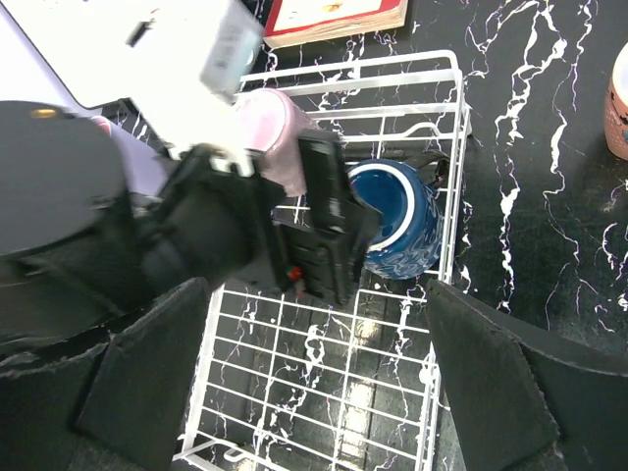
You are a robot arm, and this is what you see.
Were the photo printed and hung upside down on a wall, which of the mauve cup at (273, 122) or the dark blue mug at (404, 249) would be seen nearer the ceiling? -> The dark blue mug.
Seen from the camera, does reaching the dark blue mug at (404, 249) from its left put the hand between the mauve cup at (273, 122) and the dark blue mug at (404, 249)? -> Yes.
From the camera's viewpoint, should the mauve cup at (273, 122) be moved left or right to close the sideways gap to the dark blue mug at (404, 249)? -> Right.
